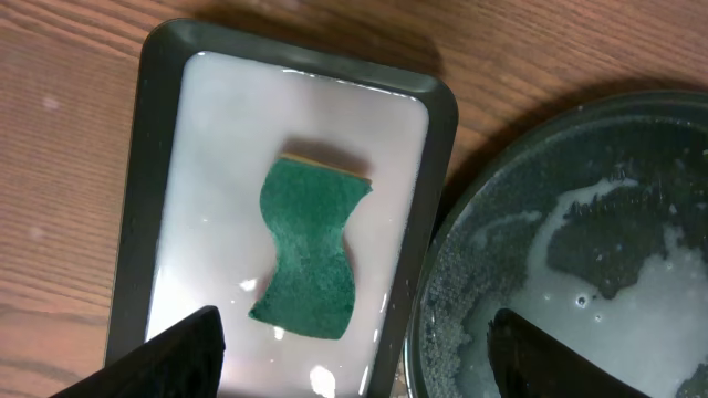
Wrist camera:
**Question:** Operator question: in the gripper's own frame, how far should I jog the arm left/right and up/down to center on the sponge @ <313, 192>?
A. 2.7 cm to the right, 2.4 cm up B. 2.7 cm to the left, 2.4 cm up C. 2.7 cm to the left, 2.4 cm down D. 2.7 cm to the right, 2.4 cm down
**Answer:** C. 2.7 cm to the left, 2.4 cm down

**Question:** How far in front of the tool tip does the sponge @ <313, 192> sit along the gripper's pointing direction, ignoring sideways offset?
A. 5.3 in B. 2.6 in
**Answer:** A. 5.3 in

